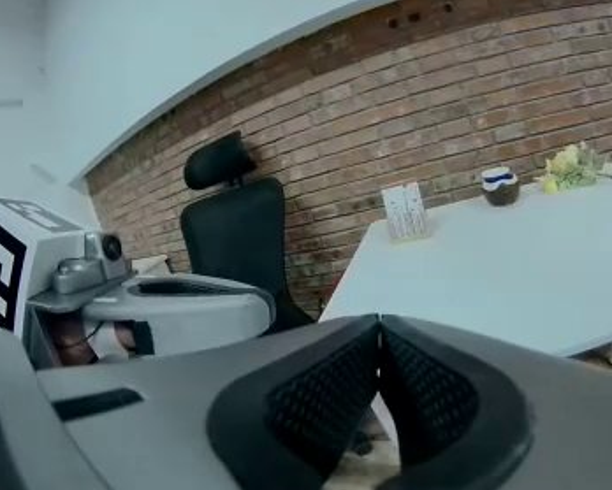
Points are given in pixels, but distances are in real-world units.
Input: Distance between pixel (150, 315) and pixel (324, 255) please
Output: Looks like 100.3 centimeters.
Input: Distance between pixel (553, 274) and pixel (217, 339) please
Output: Looks like 40.5 centimeters.
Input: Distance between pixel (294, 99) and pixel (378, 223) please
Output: Looks like 56.2 centimeters.
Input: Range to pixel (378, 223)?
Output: It's 80.6 centimeters away.
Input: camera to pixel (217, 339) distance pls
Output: Depth: 14.3 centimeters.
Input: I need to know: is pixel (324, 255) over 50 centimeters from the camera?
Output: Yes.
